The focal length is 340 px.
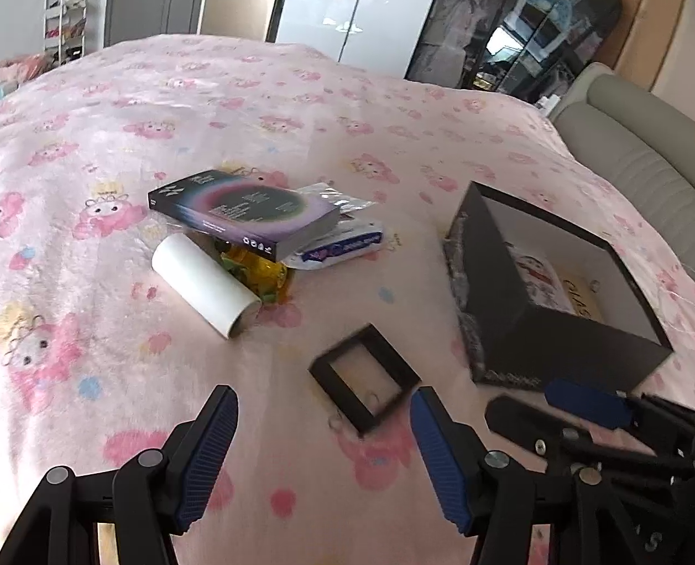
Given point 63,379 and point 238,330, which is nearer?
point 63,379

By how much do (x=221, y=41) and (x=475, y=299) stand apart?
3.968 feet

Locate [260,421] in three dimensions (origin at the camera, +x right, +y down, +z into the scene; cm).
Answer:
(-5.8, 9.5, 21.3)

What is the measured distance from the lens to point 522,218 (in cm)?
45.3

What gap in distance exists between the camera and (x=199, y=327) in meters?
0.252

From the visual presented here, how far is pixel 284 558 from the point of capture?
0.151 metres

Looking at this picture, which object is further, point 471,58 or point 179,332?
point 471,58

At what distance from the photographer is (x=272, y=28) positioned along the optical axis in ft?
5.097

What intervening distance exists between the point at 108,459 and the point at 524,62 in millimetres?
2469

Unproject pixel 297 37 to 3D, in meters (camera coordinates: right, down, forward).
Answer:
(-0.259, -1.435, 1.597)

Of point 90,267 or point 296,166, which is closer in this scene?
point 90,267

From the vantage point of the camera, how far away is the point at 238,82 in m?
0.706

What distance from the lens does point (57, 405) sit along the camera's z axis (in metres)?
0.156

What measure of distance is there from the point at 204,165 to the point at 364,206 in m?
0.223

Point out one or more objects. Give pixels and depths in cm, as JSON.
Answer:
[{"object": "small black square frame case", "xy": [364, 377], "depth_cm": 27.0}, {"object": "pink cartoon-print bedspread", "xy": [103, 127], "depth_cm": 40.6}, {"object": "blue-white packet", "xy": [338, 246], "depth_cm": 32.6}, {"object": "dark purple book", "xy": [244, 213], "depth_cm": 29.4}, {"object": "open black box", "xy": [553, 299], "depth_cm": 39.7}, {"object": "yellow wrapper", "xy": [257, 274], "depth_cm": 29.2}]

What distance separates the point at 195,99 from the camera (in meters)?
0.583

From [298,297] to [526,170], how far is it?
759mm

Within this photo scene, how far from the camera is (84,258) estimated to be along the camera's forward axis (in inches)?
9.66
